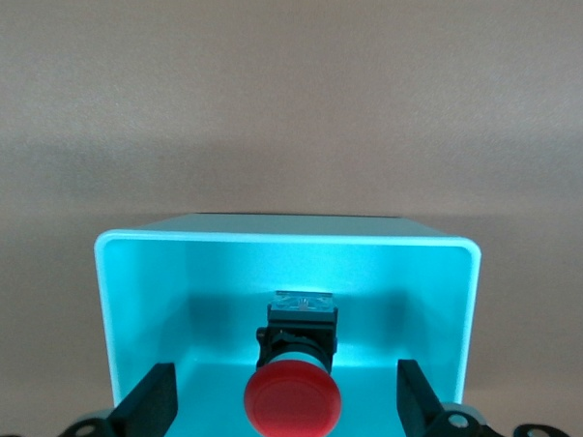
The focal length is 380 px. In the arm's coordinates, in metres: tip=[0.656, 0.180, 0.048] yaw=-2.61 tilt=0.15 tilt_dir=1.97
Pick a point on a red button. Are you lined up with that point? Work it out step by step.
Red button: pixel (292, 402)
Where the gripper would land: (288, 370)
Offset right in the picture ≈ 0.004 m
Offset up in the picture ≈ 0.002 m
Picture right, in the arm's axes = (cos(yaw), sin(yaw)) = (cos(-2.61), sin(-2.61)) = (-0.862, -0.507)
Picture up, in the arm's axes = (-sin(yaw), cos(yaw)) = (0.507, -0.862)
Move = offset right · picture right + offset up · picture up = 0.004 · (-0.862, -0.507) + 0.002 · (0.507, -0.862) = (-0.002, -0.004) m
Target = tip + move = (0.656, 0.180) + (-0.002, -0.004) = (0.654, 0.176) m
Length of the move = √((-0.002)² + (-0.004)²) = 0.004 m
Lined up (within 0.02 m)? 0.004 < 0.02, so yes
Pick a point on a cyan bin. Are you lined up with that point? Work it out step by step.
Cyan bin: pixel (290, 236)
Where the gripper would land: (288, 370)
Offset right in the picture ≈ 0.004 m
Offset up in the picture ≈ 0.065 m
Picture right, in the arm's axes = (cos(yaw), sin(yaw)) = (cos(-2.61), sin(-2.61)) = (-0.862, -0.507)
Picture up, in the arm's axes = (-sin(yaw), cos(yaw)) = (0.507, -0.862)
Move = offset right · picture right + offset up · picture up = 0.004 · (-0.862, -0.507) + 0.065 · (0.507, -0.862) = (0.030, -0.058) m
Target = tip + move = (0.656, 0.180) + (0.030, -0.058) = (0.686, 0.122) m
Length of the move = √(0.030² + (-0.058)²) = 0.065 m
Lined up (within 0.02 m)? 0.065 ≥ 0.02, so no
